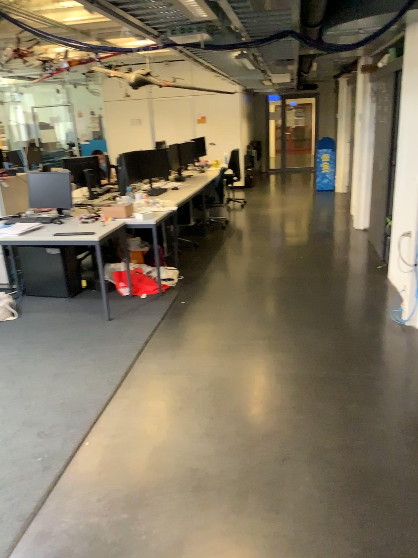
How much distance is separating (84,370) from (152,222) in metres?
1.68

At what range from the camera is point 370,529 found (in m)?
1.81

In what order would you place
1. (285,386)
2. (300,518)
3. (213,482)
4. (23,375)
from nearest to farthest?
(300,518) < (213,482) < (285,386) < (23,375)

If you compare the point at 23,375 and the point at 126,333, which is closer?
the point at 23,375

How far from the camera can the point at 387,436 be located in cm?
232

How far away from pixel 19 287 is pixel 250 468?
320 cm

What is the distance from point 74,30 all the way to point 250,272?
2.75 m

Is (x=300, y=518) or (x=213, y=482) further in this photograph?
(x=213, y=482)

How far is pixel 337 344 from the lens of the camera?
10.7ft

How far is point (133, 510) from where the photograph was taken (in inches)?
77.8

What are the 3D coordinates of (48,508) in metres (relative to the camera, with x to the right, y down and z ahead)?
(-0.69, 1.02, 2.01)

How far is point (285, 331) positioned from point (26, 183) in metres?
2.87

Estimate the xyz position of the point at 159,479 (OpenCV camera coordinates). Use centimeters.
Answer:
(-23, 95, 214)

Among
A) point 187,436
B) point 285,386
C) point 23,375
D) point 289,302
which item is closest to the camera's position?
point 187,436

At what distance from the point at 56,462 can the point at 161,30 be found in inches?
110

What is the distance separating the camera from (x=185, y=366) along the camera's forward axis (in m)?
3.11

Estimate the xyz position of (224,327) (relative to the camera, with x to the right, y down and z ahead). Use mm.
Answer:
(127, 425, 3648)

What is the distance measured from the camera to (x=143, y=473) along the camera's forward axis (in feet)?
7.15

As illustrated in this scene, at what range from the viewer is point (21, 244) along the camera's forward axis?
12.9 feet

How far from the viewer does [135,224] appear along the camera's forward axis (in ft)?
13.8

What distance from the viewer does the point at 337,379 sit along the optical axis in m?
2.84

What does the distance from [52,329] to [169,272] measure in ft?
4.56
